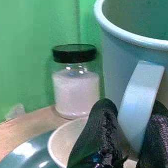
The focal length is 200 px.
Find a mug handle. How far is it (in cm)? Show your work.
Position in the image: (134, 106)
Endpoints: (121, 101), (151, 110)
Apparent span = sqrt((151 - 121)**2 + (110 - 101)**2) = 31 px
True span ~ 1.2 cm
Depth = focal length * true span / apparent span = 200 * 1.2 / 31 = 7.7 cm
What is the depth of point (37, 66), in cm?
45.6
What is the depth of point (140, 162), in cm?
7.5
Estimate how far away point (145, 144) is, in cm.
7.0
